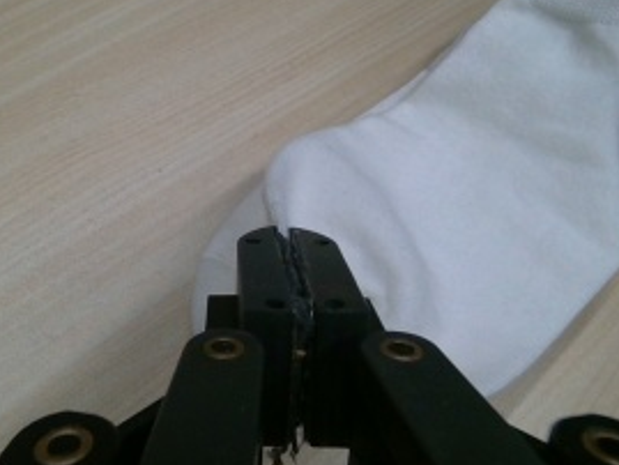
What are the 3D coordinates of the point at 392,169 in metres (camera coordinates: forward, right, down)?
(0.153, 0.024, -0.019)

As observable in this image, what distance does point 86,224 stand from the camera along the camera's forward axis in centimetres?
13.6

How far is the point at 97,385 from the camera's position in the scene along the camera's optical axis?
0.12 meters

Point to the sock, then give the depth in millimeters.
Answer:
[488,201], 161 millimeters

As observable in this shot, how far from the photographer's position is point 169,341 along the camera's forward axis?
127 mm

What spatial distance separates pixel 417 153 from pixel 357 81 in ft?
0.14

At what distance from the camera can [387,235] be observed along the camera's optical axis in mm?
128

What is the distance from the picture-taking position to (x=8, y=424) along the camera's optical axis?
10.8 cm

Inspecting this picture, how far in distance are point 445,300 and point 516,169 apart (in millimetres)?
61

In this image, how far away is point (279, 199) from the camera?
117 millimetres

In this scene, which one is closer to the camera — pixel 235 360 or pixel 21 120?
pixel 235 360

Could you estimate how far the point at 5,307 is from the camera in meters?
0.12

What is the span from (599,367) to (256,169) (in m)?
0.12

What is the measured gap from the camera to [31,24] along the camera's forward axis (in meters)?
0.16

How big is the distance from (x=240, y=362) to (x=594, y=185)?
143 mm

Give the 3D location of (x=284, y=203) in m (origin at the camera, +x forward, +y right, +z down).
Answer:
(0.116, -0.006, -0.007)

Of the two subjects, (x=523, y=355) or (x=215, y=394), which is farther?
(x=523, y=355)
